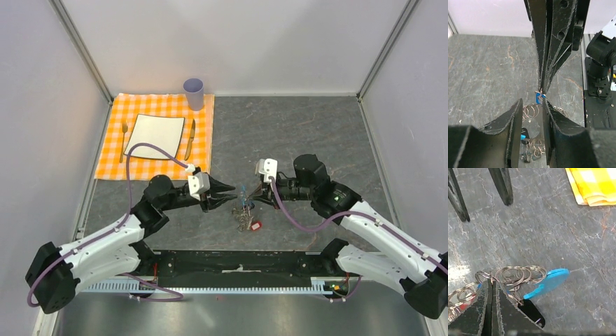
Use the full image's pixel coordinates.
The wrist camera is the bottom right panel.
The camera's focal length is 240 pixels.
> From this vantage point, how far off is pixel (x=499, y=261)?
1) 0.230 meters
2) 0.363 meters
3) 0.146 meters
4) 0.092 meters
2)
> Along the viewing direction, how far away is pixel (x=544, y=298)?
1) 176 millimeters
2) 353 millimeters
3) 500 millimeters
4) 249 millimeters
2)
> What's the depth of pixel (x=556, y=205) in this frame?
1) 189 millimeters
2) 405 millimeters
2)
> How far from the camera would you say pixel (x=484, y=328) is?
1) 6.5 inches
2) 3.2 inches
2)
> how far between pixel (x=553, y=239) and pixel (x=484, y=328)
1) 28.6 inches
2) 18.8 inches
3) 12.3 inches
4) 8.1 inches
3)
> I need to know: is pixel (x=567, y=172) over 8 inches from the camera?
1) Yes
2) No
1)
